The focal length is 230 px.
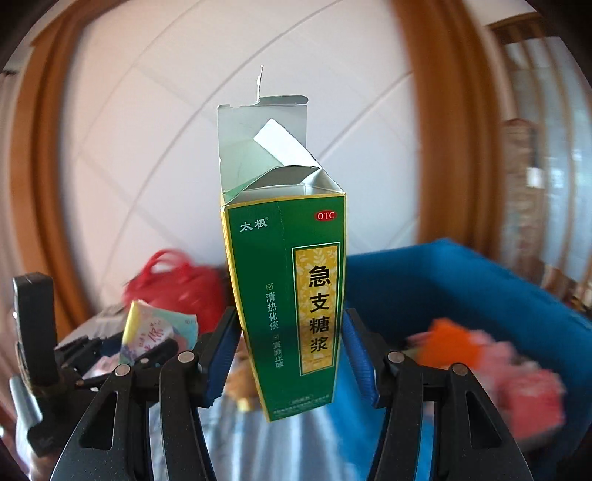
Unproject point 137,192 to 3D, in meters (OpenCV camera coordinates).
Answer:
(-0.563, -0.217, 0.681)

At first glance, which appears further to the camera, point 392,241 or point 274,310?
point 392,241

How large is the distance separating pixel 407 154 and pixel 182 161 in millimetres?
798

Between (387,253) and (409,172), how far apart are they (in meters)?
0.427

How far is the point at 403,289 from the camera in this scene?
54.8cm

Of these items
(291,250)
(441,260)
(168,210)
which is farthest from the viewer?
(168,210)

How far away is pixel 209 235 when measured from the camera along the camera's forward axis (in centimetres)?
76.5

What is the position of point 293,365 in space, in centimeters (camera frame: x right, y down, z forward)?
(0.1, 6.2, 11.3)

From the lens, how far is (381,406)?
6.2 cm

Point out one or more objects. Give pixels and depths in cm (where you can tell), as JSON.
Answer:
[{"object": "tissue pack", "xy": [155, 333]}, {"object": "tall green medicine box", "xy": [289, 296], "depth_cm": 10.0}, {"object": "blue bin", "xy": [463, 289], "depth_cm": 43.9}, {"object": "soft toy", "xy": [241, 381]}]

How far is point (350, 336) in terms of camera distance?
0.337 feet

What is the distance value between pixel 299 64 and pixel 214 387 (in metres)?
0.858

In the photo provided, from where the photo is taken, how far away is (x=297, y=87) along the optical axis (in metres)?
0.615

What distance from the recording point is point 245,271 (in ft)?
0.301

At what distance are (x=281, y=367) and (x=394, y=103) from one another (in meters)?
0.890

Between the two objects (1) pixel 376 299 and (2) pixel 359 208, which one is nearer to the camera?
(1) pixel 376 299

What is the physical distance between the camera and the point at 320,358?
11.6cm

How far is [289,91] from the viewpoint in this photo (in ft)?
2.033
